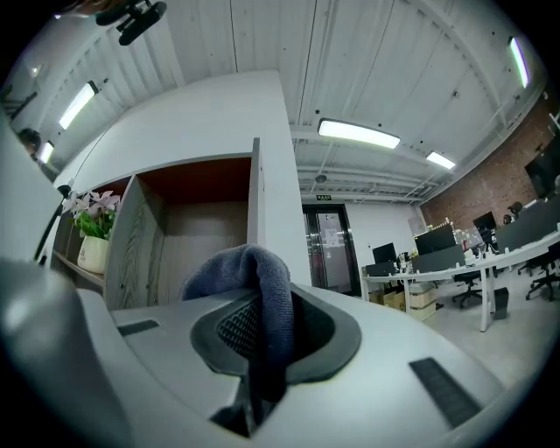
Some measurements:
Operator: What's the depth of point <303, 108> in this frame, in cm? Round it.
Robot: 136
Operator: Which is farther away in this picture, point <241, 169> or point <197, 213>?
Robot: point <197, 213>
Operator: Depth estimate for point <282, 164>, please. I need it in cm. Round it.
Robot: 36
Operator: Which object has the greater depth, point <325, 110> or point <241, 261>?
Robot: point <325, 110>
Operator: From the camera, how far is point <164, 189>, in cm? Round it.
Robot: 23
